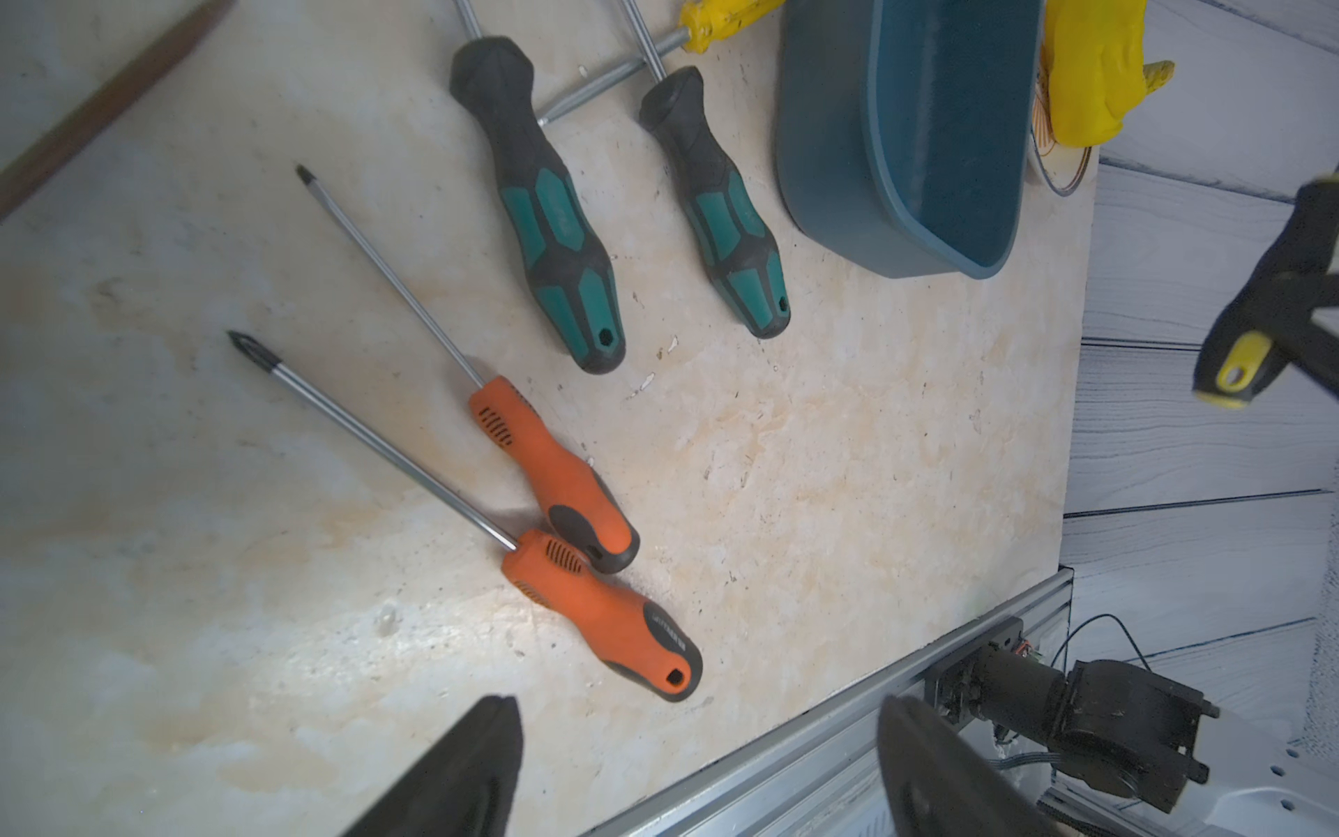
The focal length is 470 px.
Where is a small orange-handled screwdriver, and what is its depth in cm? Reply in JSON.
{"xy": [639, 643], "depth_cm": 18.5}
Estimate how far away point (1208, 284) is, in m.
0.544
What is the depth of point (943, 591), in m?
0.413
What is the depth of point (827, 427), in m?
0.293
